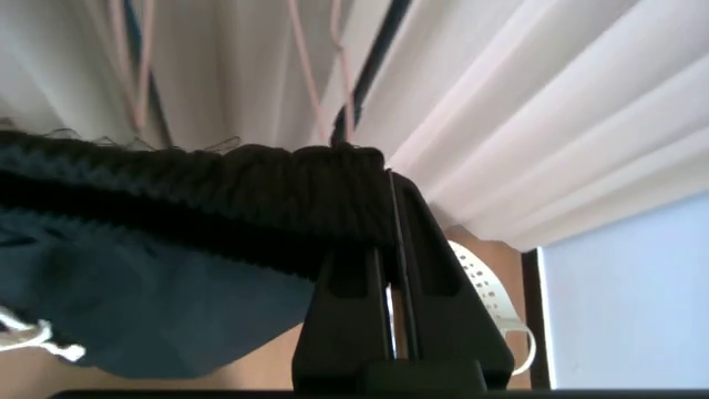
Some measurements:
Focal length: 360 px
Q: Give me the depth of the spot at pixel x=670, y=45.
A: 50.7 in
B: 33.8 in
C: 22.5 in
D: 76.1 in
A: C
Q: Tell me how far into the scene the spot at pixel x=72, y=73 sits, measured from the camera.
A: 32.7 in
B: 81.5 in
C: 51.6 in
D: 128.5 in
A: A
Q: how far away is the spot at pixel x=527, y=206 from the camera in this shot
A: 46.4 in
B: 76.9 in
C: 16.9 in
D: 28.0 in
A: A
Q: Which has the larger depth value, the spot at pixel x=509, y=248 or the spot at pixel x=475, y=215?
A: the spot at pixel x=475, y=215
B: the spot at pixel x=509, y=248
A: B
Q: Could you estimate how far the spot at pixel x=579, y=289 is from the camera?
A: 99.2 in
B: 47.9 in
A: B
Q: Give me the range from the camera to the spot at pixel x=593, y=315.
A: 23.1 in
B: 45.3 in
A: B
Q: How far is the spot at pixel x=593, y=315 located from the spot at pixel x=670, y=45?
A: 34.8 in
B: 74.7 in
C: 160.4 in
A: A
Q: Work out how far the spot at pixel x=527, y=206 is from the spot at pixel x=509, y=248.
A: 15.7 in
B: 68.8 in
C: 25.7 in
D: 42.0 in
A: A
